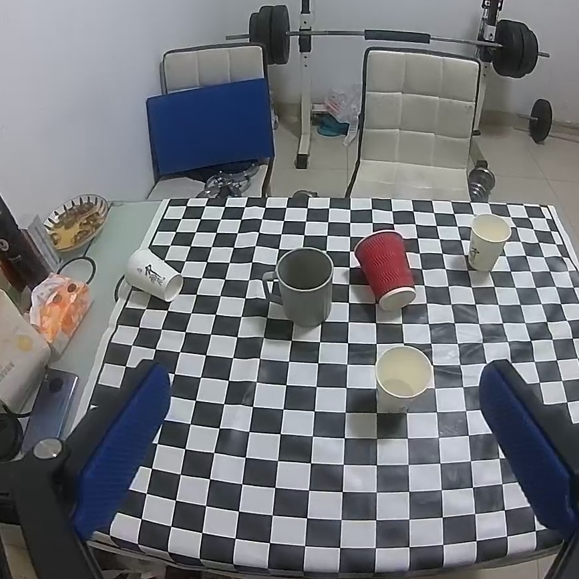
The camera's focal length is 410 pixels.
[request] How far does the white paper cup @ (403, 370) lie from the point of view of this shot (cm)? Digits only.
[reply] 51
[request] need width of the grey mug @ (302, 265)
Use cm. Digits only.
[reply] 11
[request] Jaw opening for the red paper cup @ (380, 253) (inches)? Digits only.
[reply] 3
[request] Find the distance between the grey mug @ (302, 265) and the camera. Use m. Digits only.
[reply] 0.64
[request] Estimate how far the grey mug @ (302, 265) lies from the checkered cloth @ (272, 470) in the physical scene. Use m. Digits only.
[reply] 0.31
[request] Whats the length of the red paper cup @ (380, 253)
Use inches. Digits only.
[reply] 5
